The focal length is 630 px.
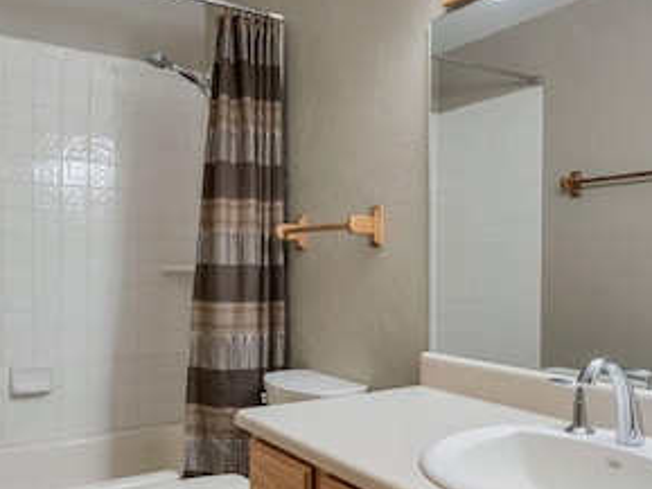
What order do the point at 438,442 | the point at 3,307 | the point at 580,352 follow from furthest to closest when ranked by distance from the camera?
the point at 3,307 > the point at 580,352 > the point at 438,442

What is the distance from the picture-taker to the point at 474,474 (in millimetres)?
1111

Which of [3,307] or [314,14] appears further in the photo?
[3,307]

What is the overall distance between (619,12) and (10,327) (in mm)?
2578

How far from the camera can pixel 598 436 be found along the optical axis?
1.10 metres

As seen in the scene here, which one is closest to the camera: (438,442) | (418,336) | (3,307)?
(438,442)

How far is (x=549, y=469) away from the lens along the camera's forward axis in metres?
1.11

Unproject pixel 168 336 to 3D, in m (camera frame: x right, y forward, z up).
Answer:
(-0.75, 3.11, -0.45)

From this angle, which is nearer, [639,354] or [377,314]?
[639,354]

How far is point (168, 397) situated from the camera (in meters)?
3.08

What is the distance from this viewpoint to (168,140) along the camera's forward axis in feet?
10.3

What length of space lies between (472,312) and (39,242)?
2.03m

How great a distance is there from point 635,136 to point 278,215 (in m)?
1.43

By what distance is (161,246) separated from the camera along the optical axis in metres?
3.12

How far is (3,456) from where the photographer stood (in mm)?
2678

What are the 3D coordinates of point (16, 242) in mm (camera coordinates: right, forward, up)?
(-1293, 2793, 3)

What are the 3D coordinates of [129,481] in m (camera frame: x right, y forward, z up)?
(-0.70, 2.35, -0.87)

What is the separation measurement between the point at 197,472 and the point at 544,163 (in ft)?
5.42

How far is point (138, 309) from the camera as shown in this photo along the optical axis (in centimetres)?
306

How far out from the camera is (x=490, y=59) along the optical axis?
159 cm

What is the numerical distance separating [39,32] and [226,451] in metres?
1.98

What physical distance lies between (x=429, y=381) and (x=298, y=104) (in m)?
1.22

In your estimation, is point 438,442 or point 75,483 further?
point 75,483
